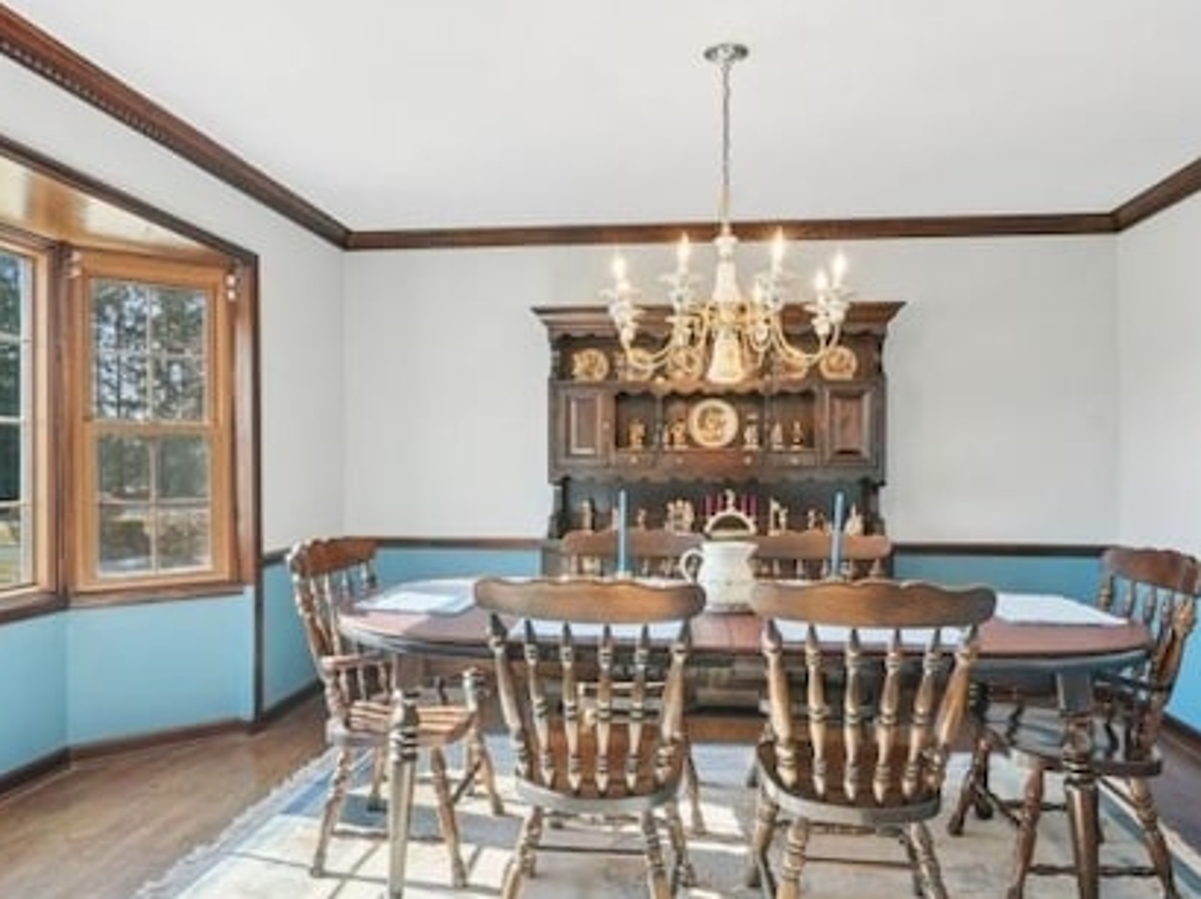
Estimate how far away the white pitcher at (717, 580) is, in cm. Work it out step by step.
Edges: (679, 570), (755, 570)
Real size ≈ 23.7 cm
Size in the image = 755 - 679 = 76 px
Focal length ≈ 920 px
Distance = focal length · real size / size in the image = 920 · 23.7 / 76 = 286.9 cm
